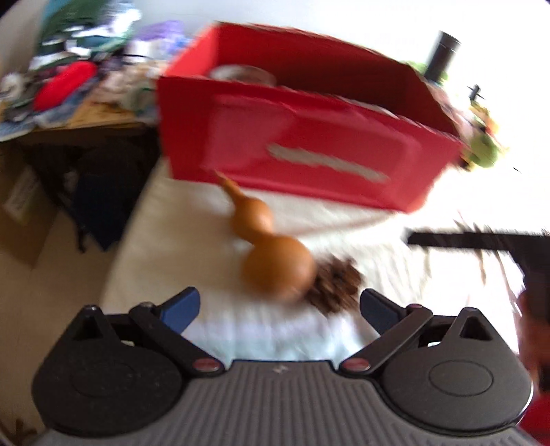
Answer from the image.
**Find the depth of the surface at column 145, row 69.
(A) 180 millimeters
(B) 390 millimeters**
(B) 390 millimeters

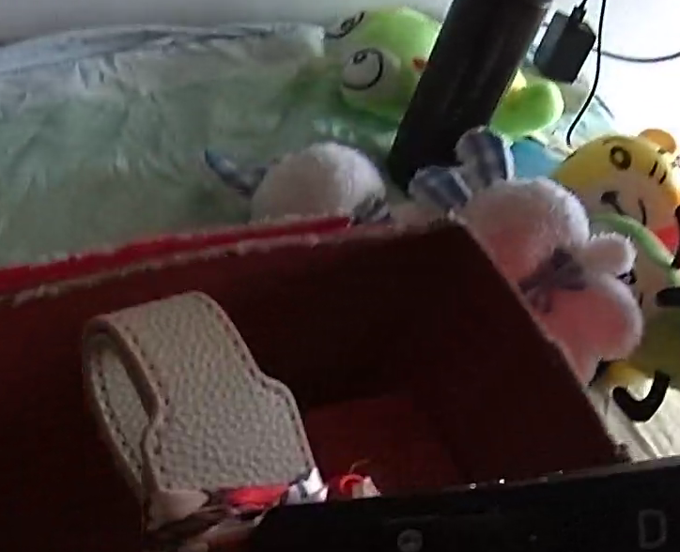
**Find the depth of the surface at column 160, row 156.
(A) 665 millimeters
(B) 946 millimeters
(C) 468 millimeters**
(C) 468 millimeters

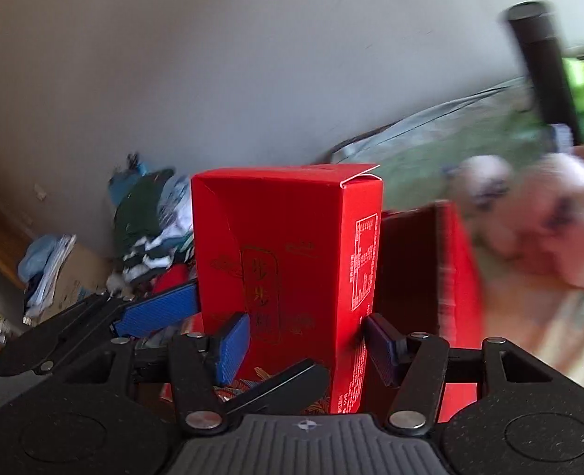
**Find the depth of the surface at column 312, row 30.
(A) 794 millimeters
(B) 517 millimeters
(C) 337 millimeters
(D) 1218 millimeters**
(B) 517 millimeters

